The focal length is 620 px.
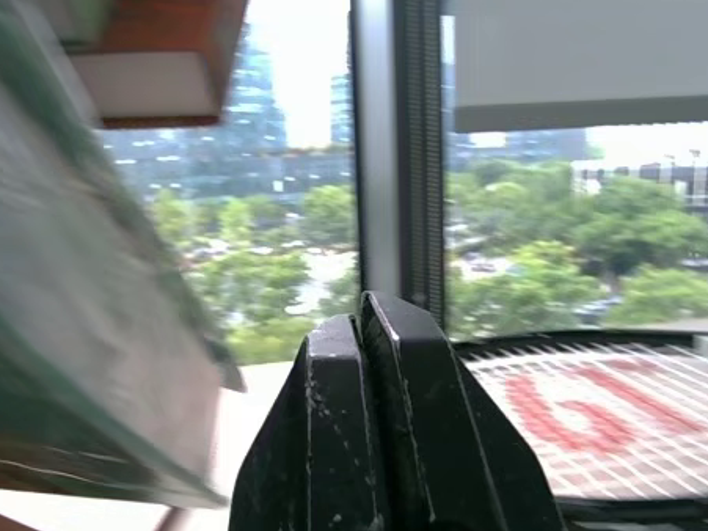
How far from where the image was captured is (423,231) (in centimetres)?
75.2

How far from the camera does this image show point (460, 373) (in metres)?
0.07

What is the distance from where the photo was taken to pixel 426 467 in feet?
0.20

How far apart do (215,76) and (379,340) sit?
16.6cm

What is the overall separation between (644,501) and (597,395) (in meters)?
0.11

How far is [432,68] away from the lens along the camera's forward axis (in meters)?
0.66

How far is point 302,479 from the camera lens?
0.197ft

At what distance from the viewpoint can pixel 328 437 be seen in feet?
0.21

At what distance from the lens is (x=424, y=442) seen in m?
0.06

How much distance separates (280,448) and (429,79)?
64.7 centimetres

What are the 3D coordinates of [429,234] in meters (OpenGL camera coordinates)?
(0.089, 0.036, -0.753)

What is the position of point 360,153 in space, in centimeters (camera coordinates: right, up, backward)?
(0.7, 14.4, -80.6)

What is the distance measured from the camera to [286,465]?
0.06 metres

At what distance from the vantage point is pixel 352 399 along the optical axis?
68mm

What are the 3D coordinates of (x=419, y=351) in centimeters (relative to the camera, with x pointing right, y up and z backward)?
(0.8, -1.0, -7.3)
